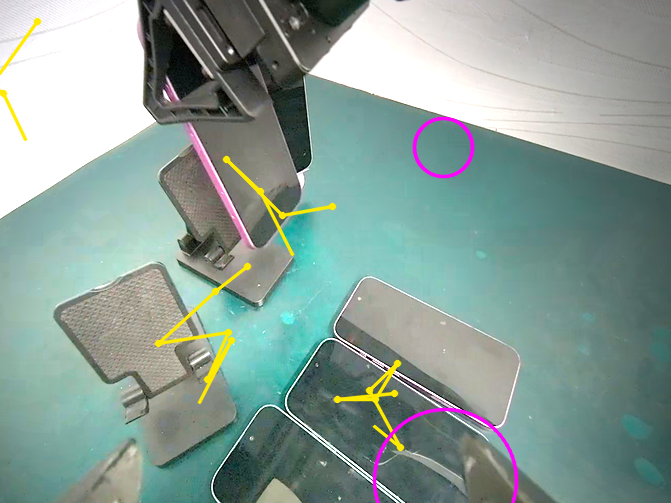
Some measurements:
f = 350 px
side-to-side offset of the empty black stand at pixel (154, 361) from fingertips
From here, 101 millimeters left.
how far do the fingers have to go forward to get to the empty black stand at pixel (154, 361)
131 millimeters from the fingertips.
